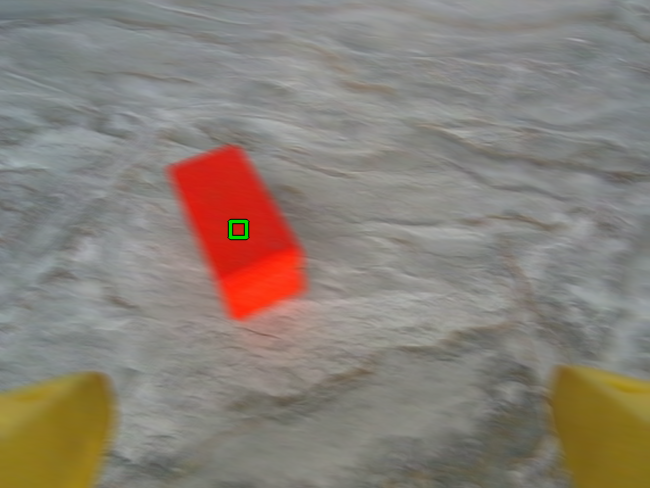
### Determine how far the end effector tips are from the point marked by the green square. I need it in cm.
7.8 cm

